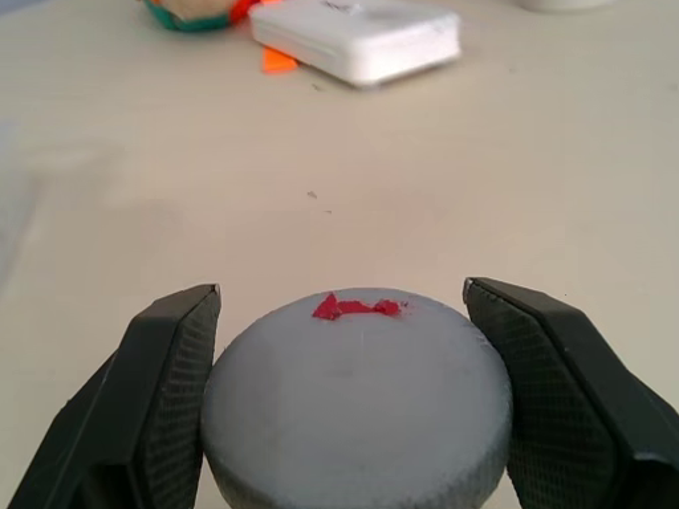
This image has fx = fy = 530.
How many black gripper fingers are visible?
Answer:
Two
Guess how far the spot at (356,415) is from the lens.
Answer:
roughly 7.2 cm
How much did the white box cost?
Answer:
Can't tell from the photo
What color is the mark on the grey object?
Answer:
Red
